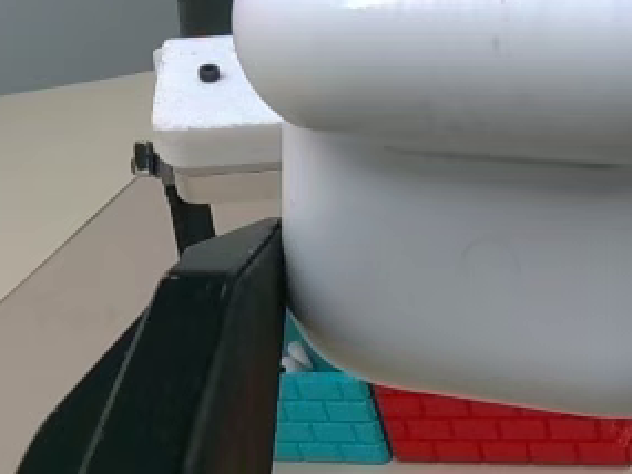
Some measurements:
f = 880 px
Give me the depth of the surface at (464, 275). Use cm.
9.1 cm

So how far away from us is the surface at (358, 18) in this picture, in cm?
7.7 cm

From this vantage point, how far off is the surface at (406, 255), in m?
0.092 m

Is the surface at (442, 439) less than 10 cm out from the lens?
no

